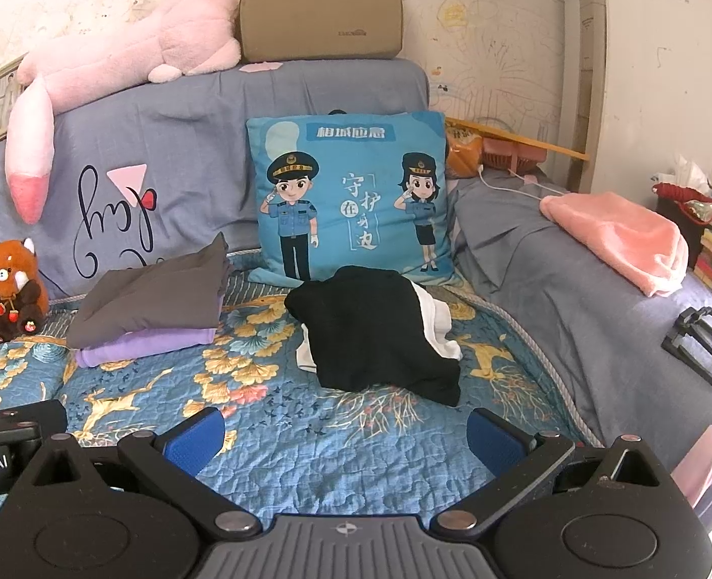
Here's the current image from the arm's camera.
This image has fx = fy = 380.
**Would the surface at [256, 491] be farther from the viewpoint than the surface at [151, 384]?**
nope

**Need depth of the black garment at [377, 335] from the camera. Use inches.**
The black garment at [377, 335] appears at a camera distance of 19.1 inches.

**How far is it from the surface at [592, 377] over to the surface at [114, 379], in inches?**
Measured in 3D, the distance from the surface at [592, 377] to the surface at [114, 379] is 27.5 inches.

